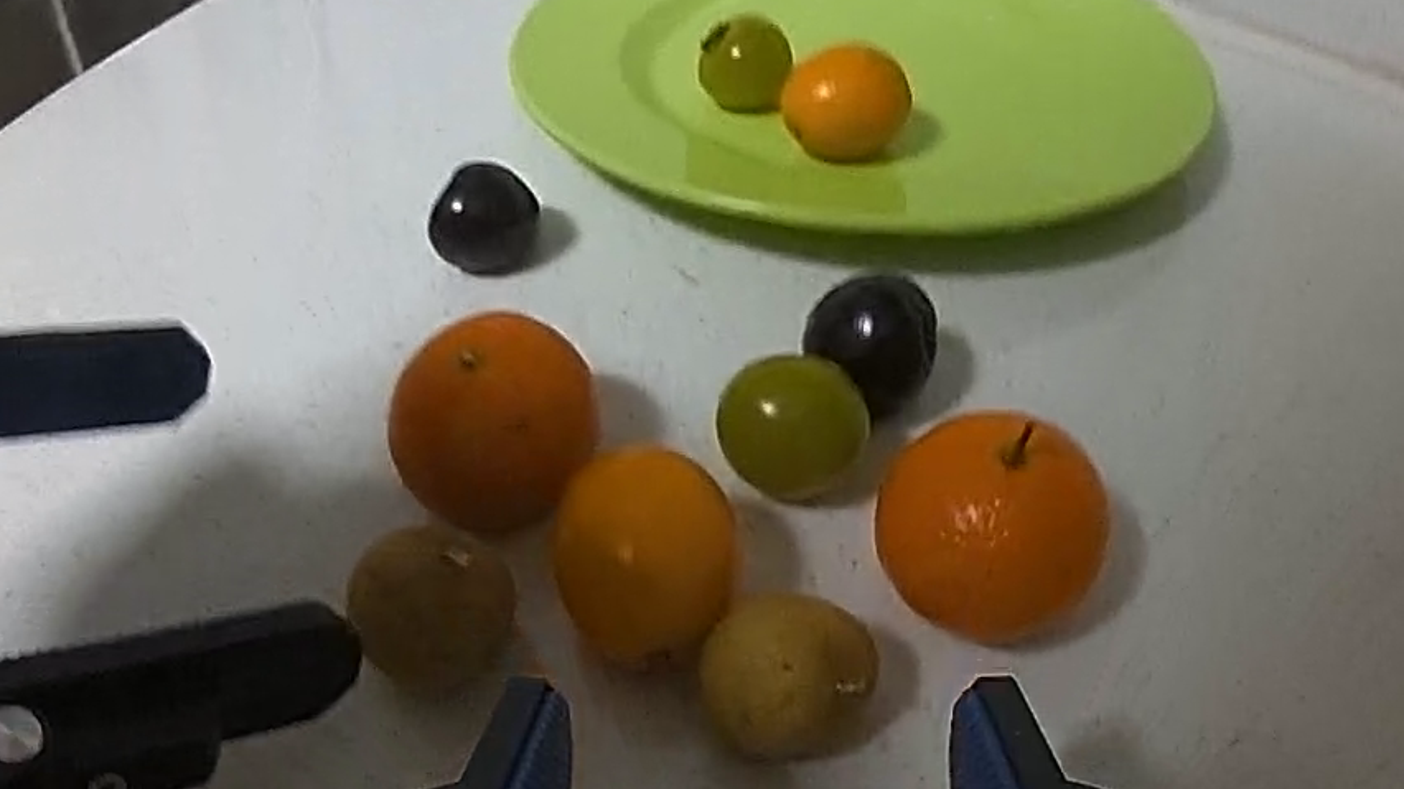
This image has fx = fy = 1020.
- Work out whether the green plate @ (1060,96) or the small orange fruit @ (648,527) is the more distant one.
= green plate
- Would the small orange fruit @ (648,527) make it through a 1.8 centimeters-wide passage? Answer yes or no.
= no
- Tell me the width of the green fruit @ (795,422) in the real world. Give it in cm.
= 2.7
